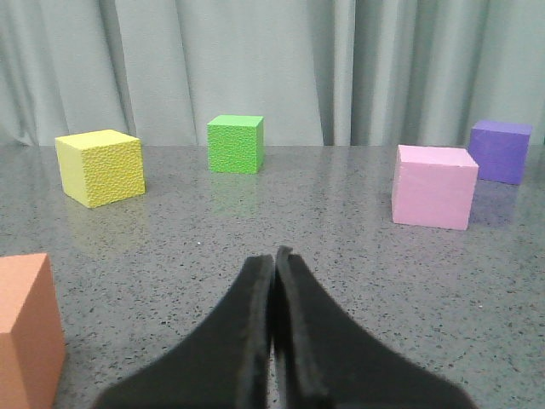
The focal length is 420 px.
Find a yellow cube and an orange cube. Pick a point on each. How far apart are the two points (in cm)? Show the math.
Yellow cube: at (99, 167), depth: about 40.3 cm
Orange cube: at (26, 327), depth: about 16.8 cm
Gap across the image: about 10.1 cm
Depth gap = 40.3 - 16.8 = 23.5 cm
Straight-line distance = sqrt(gap across the image^2 + depth gap^2) = sqrt(10.1^2 + 23.5^2) = 25.6 cm
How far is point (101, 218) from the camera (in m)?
0.386
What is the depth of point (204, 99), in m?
0.629
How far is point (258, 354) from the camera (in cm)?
7.4
